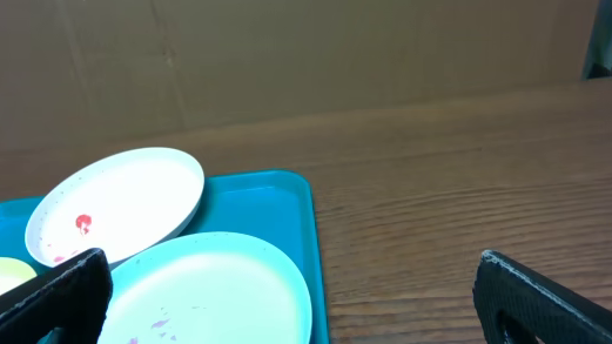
axial distance tip to the tray at (255, 203): 280mm.
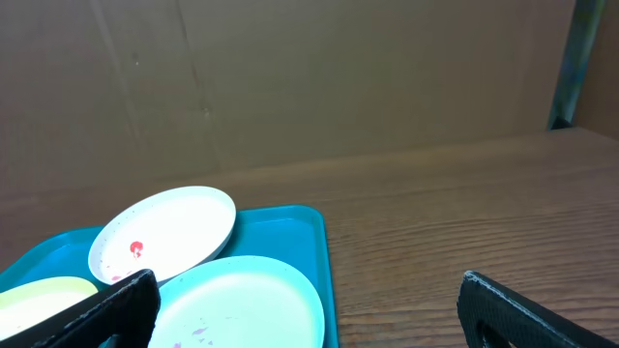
axial distance tip to the tray at (278, 232): 279mm.
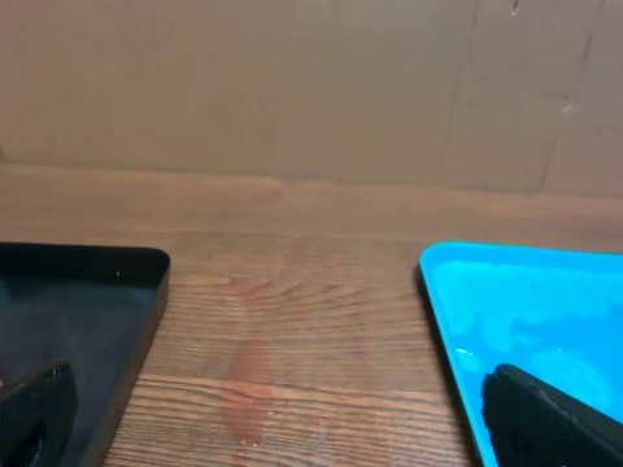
axial distance tip to the black tray at (53, 302): 227mm.
